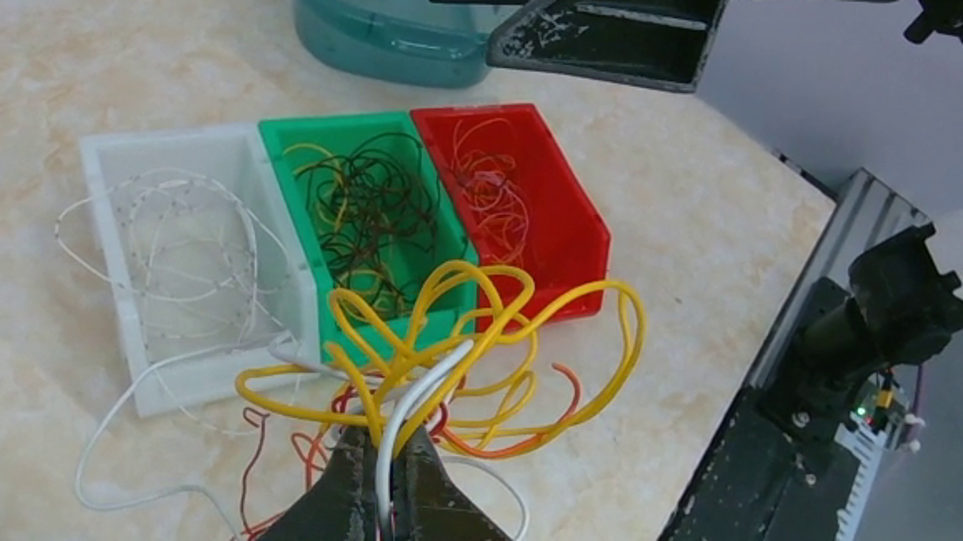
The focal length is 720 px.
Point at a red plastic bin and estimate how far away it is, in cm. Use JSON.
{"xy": [492, 143], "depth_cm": 59.1}
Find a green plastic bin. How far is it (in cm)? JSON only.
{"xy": [339, 132], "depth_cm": 53.2}
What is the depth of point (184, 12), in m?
0.65
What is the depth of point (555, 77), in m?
0.75
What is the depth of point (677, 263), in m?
0.67
